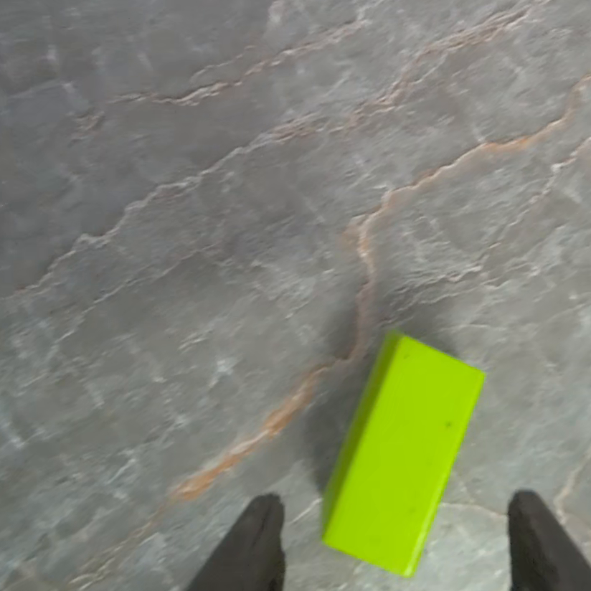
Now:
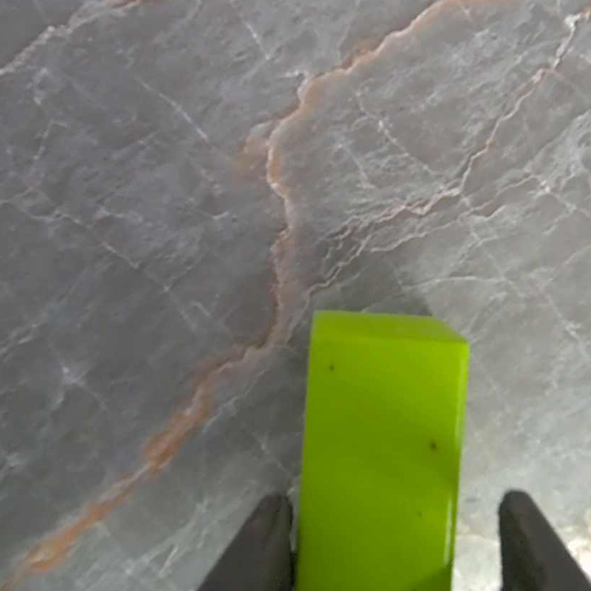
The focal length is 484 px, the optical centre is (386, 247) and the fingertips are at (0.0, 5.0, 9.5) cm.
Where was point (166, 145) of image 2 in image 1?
[298, 224]
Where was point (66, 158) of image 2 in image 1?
[237, 227]
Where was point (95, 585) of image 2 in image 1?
[221, 512]
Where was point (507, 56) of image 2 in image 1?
[514, 186]
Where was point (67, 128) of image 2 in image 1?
[240, 209]
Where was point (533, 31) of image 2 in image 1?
[531, 171]
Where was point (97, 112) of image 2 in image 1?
[259, 201]
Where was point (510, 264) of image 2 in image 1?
[510, 319]
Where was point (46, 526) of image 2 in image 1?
[195, 467]
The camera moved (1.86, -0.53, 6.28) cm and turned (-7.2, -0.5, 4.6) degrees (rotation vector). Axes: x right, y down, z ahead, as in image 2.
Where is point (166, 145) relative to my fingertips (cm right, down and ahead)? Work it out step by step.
Match in image 1: (298, 224)
Lens distortion: small
Corrected for the turn = (298, 224) rotated by (7.2, 0.5, -4.6) degrees = (297, 170)
Shift in x = 297 - 166 = 131 px
Pixels from centre = 297 - 386 = -89 px
Depth = (focal length * move right - pixels from centre * move ahead) / shift = (484 * 1.86 - (-89) * 6.28) / 131 = (900.24 - (-558.92)) / 131 = 1459.16 / 131 = 11.1 cm
Right of the camera = (x - centre x) * depth / focal length = (166 - 386) * 11.1 / 484 = -5.0 cm
Down from the camera = (y - centre y) * depth / focal length = (145 - 247) * 11.1 / 484 = -2.3 cm
From the fingertips = (right, down, depth) - fingertips = (-5.0, -2.3, 11.1) - (0.0, 5.0, 9.5) = (-5.0, -7.3, 1.6) cm
If I closed now, would that point be between the fingertips? no
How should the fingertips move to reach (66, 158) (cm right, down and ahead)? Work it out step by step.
Match in image 1: (237, 227)
Lens distortion: small
Corrected for the turn = (237, 227) rotated by (7.2, 0.5, -4.6) degrees = (236, 178)
Shift in x = 236 - 66 = 170 px
Pixels from centre = 236 - 386 = -150 px
Depth = (focal length * move right - pixels from centre * move ahead) / shift = (484 * 1.86 - (-150) * 6.28) / 170 = (900.24 - (-942)) / 170 = 1842.24 / 170 = 10.8 cm
Right of the camera = (x - centre x) * depth / focal length = (66 - 386) * 10.8 / 484 = -7.1 cm
Down from the camera = (y - centre y) * depth / focal length = (158 - 247) * 10.8 / 484 = -2.0 cm
From the fingertips = (right, down, depth) - fingertips = (-7.1, -2.0, 10.8) - (0.0, 5.0, 9.5) = (-7.1, -7.0, 1.3) cm
If I closed now, would that point be between the fingertips? no
